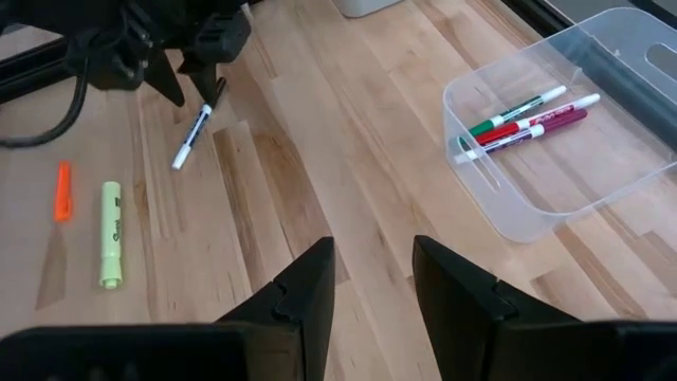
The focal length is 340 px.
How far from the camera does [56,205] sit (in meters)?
0.388

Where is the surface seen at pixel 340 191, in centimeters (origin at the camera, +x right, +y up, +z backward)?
(-0.6, 0.0, -34.9)

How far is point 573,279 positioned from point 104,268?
16.74 inches

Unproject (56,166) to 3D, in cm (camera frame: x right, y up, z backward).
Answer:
(-36.7, 3.0, -42.9)

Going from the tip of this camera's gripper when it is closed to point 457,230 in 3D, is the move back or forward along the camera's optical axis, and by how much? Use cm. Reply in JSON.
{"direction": "forward", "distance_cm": 20.2}

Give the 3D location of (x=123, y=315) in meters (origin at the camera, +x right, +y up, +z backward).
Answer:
(-0.212, -0.119, -0.323)

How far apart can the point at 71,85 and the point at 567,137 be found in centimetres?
65.7

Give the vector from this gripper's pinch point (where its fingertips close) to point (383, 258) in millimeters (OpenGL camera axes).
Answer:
(23, -43, -201)

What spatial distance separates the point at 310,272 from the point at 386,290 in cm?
23.2

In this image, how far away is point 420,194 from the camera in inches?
13.16

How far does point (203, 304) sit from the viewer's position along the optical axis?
0.316 meters

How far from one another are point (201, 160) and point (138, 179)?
0.079m

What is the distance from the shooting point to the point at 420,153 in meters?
0.356

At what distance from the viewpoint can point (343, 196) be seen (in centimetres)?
34.6

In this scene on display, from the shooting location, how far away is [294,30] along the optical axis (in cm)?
48.2

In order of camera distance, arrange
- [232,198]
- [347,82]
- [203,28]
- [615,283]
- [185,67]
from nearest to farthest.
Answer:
1. [615,283]
2. [203,28]
3. [185,67]
4. [232,198]
5. [347,82]

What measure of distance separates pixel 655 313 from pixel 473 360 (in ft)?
0.951

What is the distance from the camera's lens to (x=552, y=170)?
323 millimetres

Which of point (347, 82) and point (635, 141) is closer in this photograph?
point (635, 141)

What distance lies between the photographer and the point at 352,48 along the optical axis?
17.57 inches

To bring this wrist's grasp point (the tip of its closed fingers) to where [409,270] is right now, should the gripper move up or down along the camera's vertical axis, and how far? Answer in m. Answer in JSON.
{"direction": "down", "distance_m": 0.051}

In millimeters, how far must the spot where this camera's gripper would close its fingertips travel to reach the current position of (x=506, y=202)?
190

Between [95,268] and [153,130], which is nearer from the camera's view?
[95,268]

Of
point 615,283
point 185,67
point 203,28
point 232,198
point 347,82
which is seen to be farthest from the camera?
point 347,82

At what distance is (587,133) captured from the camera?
0.334 m

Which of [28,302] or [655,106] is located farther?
[28,302]

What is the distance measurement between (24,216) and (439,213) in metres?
0.472
